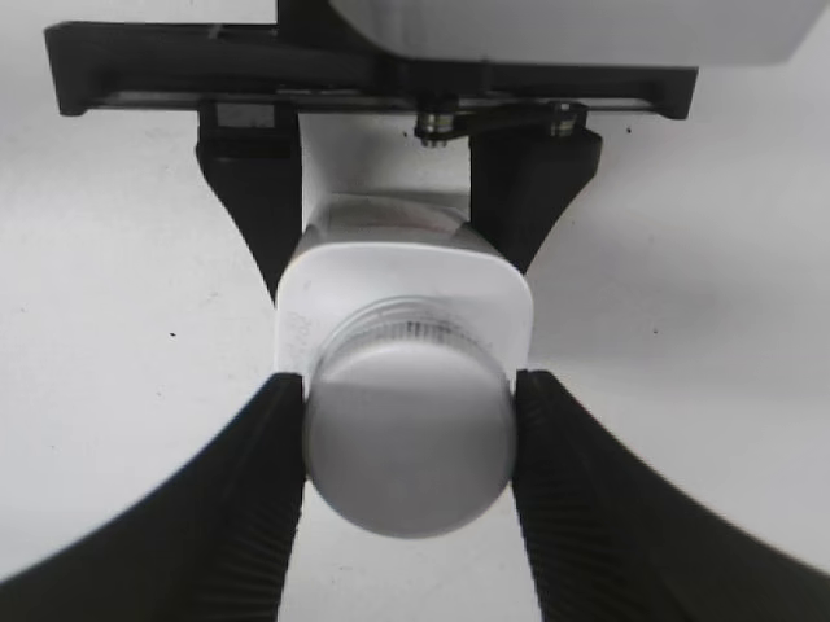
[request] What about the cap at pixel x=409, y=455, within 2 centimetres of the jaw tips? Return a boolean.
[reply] True
